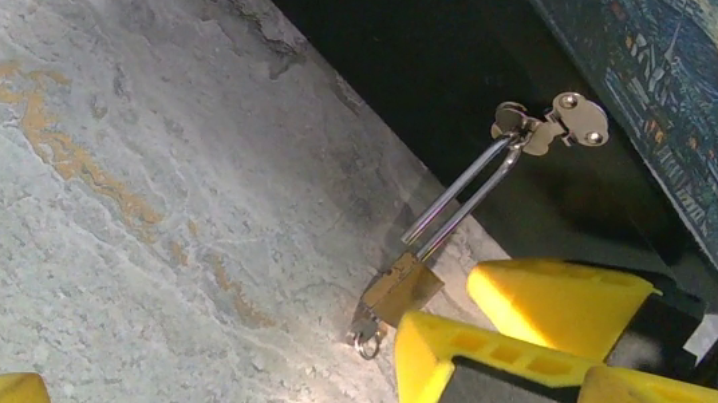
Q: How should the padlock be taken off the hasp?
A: Gently slide the shackle out
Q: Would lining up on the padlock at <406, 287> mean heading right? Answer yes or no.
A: Yes.
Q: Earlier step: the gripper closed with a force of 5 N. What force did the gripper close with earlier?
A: The gripper closed with a force of 5 N.
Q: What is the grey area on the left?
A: A stone-look surface
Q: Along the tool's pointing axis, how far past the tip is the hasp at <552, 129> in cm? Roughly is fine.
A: About 9 cm.
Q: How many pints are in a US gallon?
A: There are 8 pints in a US gallon.
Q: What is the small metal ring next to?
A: The small metal ring is next to the brass body of the padlock.
